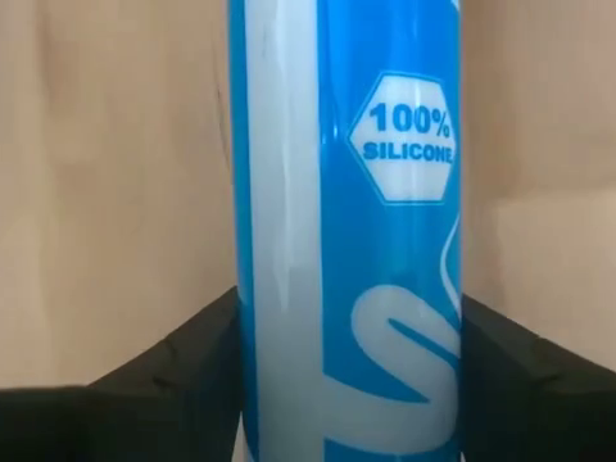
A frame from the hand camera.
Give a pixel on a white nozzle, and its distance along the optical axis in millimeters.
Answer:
white nozzle not visible
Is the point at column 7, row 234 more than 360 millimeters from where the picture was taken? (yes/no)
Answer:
no
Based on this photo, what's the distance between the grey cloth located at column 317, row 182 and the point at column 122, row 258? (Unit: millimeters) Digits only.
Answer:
no grey cloth in this image
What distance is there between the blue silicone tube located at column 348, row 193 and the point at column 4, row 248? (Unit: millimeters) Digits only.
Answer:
137
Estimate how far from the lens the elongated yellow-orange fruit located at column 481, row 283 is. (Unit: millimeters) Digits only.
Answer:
not in view
